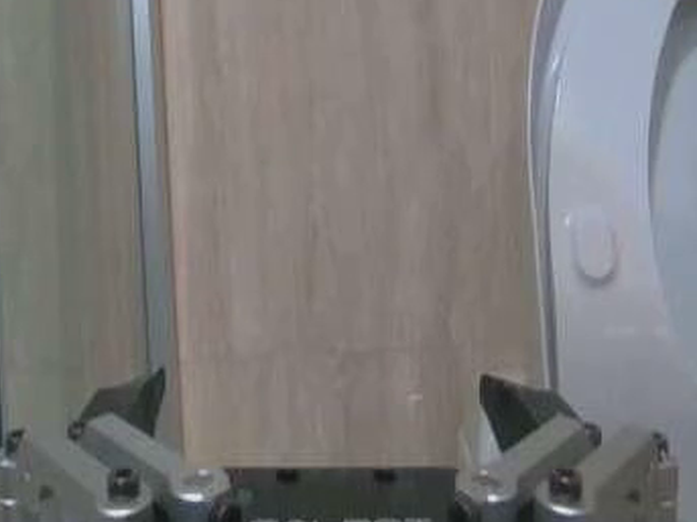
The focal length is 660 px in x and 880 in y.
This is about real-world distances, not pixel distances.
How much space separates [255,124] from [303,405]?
26.9 cm

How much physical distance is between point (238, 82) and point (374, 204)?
20.9 centimetres

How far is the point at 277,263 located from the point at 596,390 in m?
0.43

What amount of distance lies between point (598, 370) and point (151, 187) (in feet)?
1.73

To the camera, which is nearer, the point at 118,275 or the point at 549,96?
the point at 549,96

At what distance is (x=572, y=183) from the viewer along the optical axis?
534 mm

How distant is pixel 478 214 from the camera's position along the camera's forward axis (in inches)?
32.55

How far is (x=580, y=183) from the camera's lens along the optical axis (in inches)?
21.01

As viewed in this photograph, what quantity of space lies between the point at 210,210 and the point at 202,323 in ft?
0.35

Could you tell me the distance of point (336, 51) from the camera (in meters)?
0.83

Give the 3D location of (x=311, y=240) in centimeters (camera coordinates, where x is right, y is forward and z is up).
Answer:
(-5.0, 82.5, 2.0)

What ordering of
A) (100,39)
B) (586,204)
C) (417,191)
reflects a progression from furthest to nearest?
(417,191), (100,39), (586,204)

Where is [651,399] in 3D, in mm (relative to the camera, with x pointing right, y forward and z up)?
(215, 499, -73)

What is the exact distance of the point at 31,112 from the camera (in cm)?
52.2

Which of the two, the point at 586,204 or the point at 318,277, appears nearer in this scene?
the point at 586,204

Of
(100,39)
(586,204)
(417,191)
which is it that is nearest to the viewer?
(586,204)

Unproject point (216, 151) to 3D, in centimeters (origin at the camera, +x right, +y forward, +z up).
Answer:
(-17.3, 82.6, 10.5)

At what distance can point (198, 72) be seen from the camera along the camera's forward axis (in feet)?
2.71

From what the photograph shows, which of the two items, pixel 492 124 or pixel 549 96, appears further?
pixel 492 124

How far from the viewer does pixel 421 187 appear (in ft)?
2.71

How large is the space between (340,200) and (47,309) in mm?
378

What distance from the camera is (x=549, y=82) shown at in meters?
0.56

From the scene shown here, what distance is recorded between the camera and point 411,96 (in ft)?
2.72
